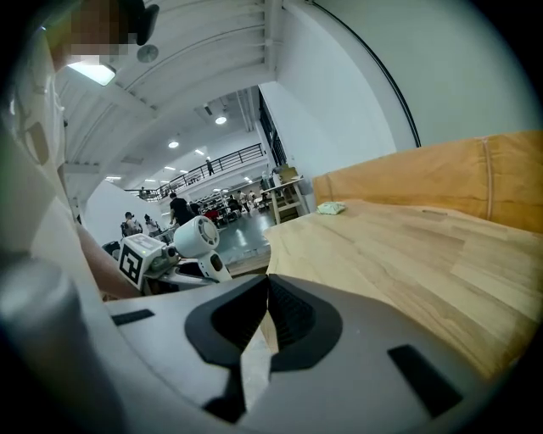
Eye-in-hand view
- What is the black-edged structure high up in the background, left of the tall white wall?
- A balcony railing
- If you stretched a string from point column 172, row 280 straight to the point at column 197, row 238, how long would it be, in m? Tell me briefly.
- That's roughly 0.08 m.
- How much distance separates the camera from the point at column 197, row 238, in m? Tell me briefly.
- Around 0.17 m.
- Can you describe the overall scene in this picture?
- A gripper with black fingertips is held beside a light wooden tabletop in a large, white-walled indoor space. A white robotic arm with a black-and-white square marker is on the left, and several people are in the background. An upper level with a railing can be seen further back, under bright ceiling lights.
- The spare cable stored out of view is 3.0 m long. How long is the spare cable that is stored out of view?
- 3.0 m
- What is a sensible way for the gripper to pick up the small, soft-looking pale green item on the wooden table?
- Pinch it gently from above
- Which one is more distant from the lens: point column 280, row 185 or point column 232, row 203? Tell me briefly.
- That would be point column 232, row 203.
